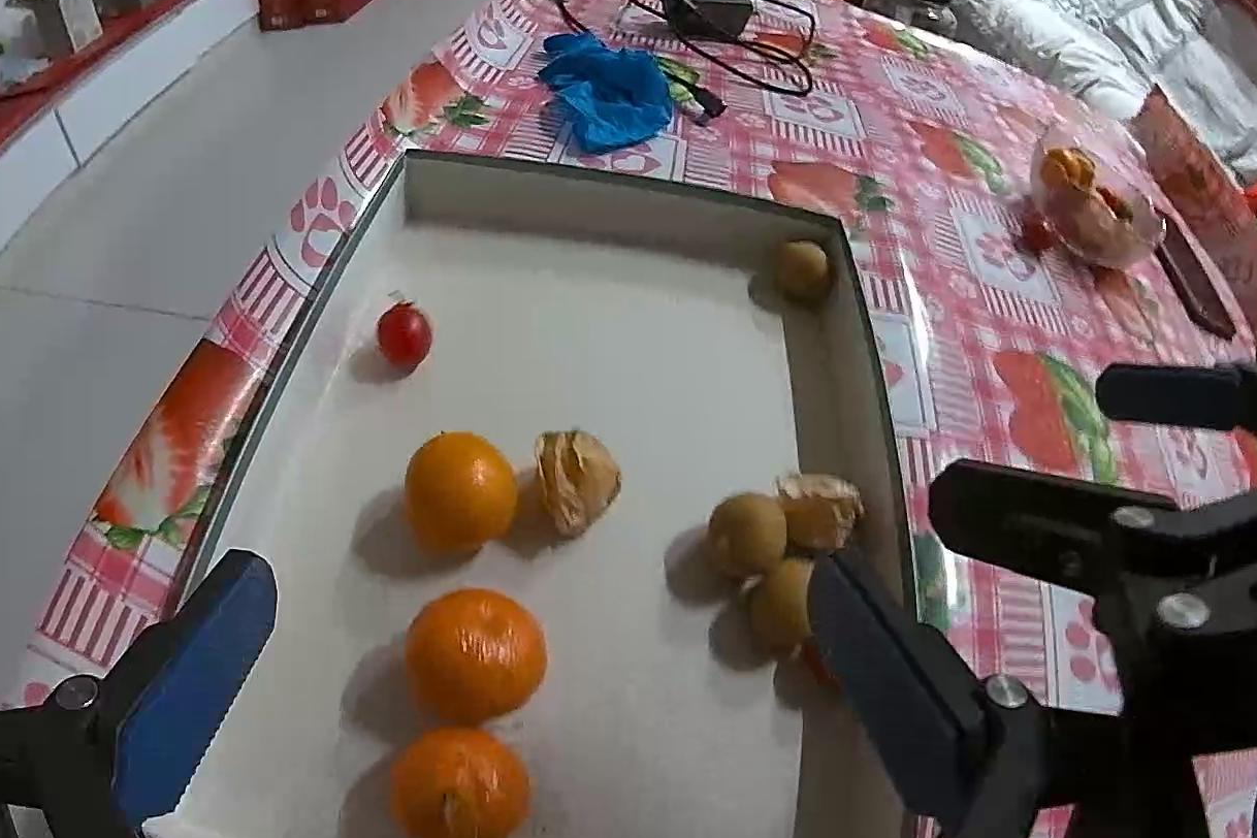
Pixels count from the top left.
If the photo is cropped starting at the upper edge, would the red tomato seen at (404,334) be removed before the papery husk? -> yes
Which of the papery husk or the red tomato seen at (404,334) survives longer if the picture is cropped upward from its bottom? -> the red tomato
